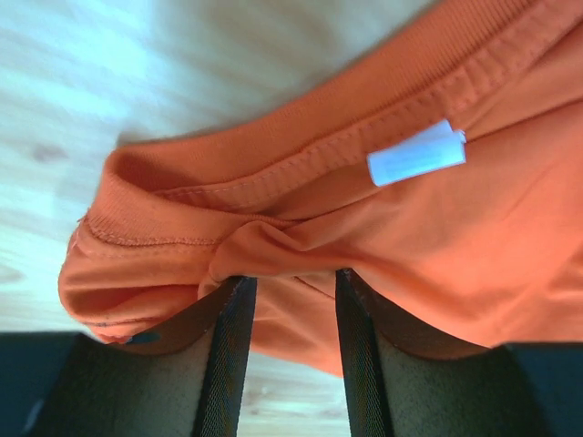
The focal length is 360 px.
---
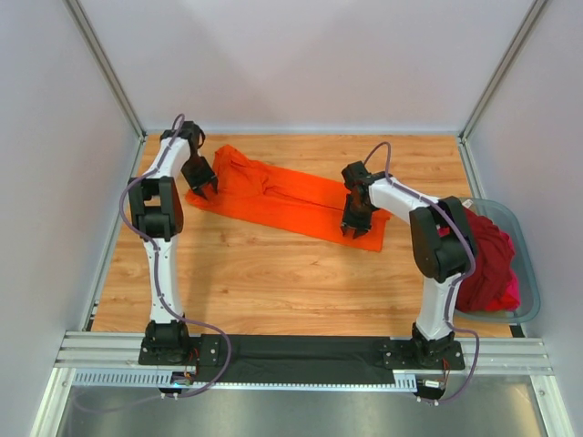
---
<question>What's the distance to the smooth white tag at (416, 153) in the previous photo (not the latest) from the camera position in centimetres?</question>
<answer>Roughly 10.8 cm.</answer>
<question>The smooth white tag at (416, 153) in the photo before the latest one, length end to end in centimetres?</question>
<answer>Roughly 3.0 cm.</answer>
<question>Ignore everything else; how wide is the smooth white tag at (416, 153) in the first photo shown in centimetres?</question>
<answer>Roughly 1.2 cm.</answer>
